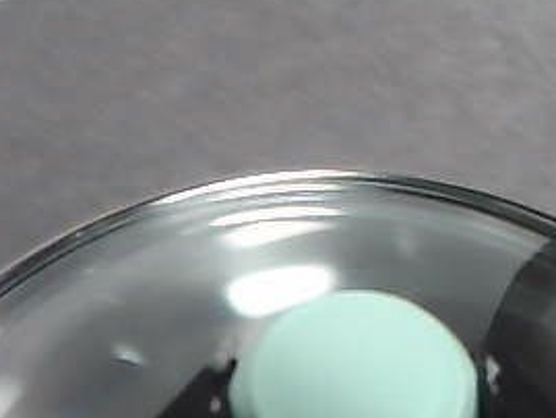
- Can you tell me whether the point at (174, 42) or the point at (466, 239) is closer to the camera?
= point at (466, 239)
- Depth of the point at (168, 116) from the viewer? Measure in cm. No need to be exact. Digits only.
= 45
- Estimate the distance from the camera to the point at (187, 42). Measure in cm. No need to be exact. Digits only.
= 49
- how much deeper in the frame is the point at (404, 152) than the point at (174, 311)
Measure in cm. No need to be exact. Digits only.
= 25
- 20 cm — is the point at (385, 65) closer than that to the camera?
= No
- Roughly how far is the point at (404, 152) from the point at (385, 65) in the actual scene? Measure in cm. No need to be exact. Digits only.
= 7
